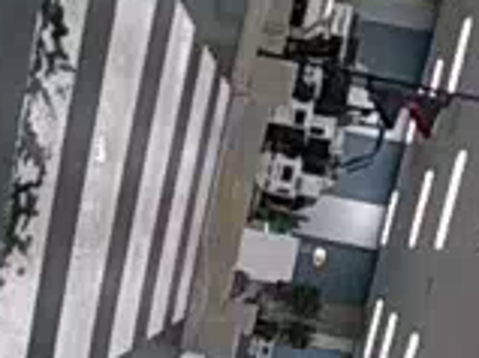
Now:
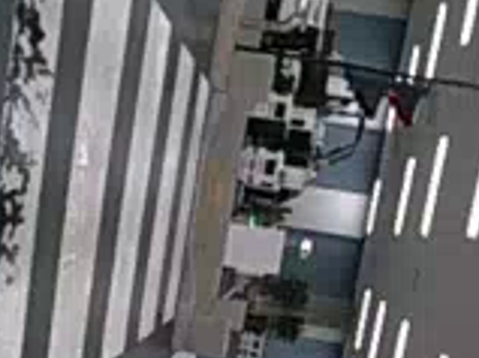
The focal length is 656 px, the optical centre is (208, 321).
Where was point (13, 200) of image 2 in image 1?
[28, 192]
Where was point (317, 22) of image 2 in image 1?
[341, 31]
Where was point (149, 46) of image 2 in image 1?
[171, 46]
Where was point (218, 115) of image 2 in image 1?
[237, 118]
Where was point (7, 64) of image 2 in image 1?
[30, 57]
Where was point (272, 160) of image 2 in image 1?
[289, 167]
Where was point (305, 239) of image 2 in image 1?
[319, 247]
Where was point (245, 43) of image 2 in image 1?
[268, 49]
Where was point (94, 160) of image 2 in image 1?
[112, 154]
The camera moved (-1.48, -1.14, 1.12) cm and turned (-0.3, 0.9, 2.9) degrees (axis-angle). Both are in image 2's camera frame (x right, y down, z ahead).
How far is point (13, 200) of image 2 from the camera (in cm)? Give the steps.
Same point in image 1: (28, 192)
Lens distortion: small
Without the rotation = (28, 192) rotated by (0.3, -0.9, -2.9) degrees = (10, 197)
Shift in x = 10 − 13 = -3 px, too small to triangulate
Estimated depth ≈ 248.6 cm
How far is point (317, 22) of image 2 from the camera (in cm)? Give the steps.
Same point in image 1: (341, 31)
Lens distortion: small
Without the rotation = (341, 31) rotated by (0.3, -0.9, -2.9) degrees = (316, 22)
Shift in x = 316 − 317 = -1 px, too small to triangulate
Estimated depth ≈ 853.1 cm
